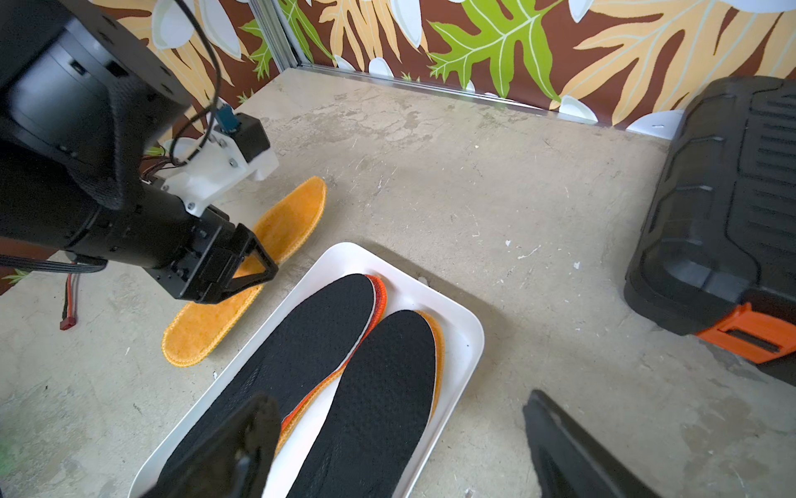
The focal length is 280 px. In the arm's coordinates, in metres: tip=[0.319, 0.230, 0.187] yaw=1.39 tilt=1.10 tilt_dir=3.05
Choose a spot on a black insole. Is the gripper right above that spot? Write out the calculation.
Black insole: pixel (377, 419)
Where the gripper would land: (430, 442)
Error right in the picture ≈ -0.042 m
Error up in the picture ≈ 0.014 m
Picture right, in the arm's axes = (cos(yaw), sin(yaw)) = (cos(1.39), sin(1.39)) = (0.180, 0.984)
Picture up, in the arm's axes = (-sin(yaw), cos(yaw)) = (-0.984, 0.180)
Move = error right × picture right + error up × picture up = -0.042 × (0.180, 0.984) + 0.014 × (-0.984, 0.180) = (-0.021, -0.039) m
Target = tip + move = (0.319, 0.230) + (-0.021, -0.039) = (0.298, 0.191) m
Distance to move = √((-0.021)² + (-0.039)²) = 0.044 m
Lined up (within 0.02 m)? 0.044 ≥ 0.02, so no
